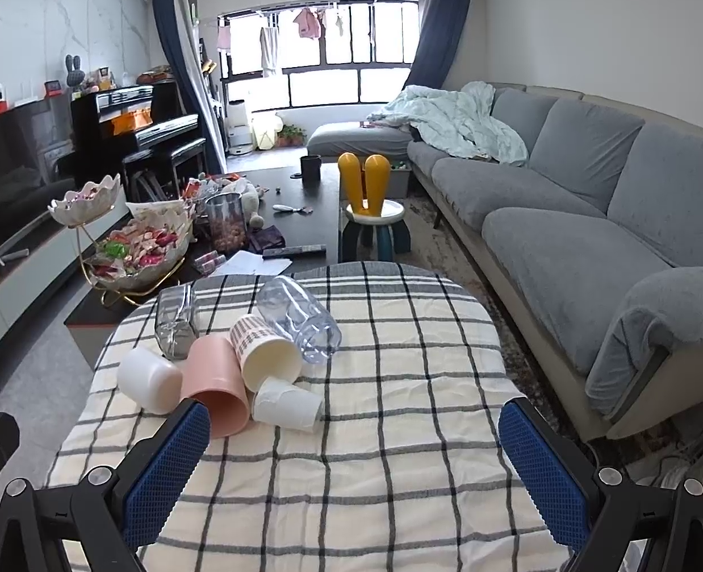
Query: Any idea how far the surface at <402, 174> is from the surface at <637, 165>, in meters?
Result: 1.550 m
Query: the surface at <490, 468> or the surface at <258, 90> nearer to camera
Result: The surface at <490, 468>
Query: From the camera's point of view, is the surface at <609, 360> more than 1 m away? (Y/N)
Result: N
